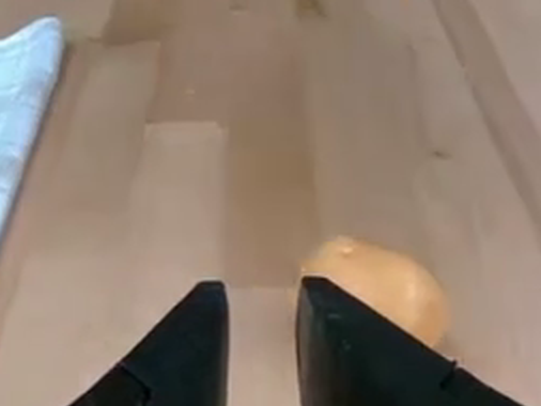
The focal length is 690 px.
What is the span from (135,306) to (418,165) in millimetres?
162

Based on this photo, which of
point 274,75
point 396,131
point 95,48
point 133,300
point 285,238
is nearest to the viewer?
point 133,300

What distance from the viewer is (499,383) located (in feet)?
0.87

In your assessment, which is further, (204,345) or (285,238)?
(285,238)

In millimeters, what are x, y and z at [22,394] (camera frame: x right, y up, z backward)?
(-98, -76, -263)

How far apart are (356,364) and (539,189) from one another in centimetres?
29.3

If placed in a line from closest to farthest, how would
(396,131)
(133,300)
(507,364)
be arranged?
1. (507,364)
2. (133,300)
3. (396,131)

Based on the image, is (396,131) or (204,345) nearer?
(204,345)

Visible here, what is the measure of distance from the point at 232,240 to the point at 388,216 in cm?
7.5

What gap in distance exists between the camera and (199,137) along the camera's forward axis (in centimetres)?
38.9

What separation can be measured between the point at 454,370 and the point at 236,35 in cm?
42.9

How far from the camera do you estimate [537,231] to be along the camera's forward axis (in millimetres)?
326

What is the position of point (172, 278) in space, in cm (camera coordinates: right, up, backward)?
(-4.5, -3.4, -30.9)

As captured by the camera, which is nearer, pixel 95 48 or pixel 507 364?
pixel 507 364

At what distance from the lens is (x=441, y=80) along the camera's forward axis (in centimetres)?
42.6

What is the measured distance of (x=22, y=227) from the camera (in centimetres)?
33.7

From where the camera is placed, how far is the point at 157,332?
0.283 feet

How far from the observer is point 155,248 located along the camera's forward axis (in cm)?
32.4

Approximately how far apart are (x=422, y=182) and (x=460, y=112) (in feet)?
0.23

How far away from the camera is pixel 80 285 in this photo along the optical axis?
0.31 metres

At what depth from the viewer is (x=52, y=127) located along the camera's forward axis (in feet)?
1.33

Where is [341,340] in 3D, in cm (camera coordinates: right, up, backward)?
(0.8, -1.7, -8.7)

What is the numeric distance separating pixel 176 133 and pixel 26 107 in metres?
0.09
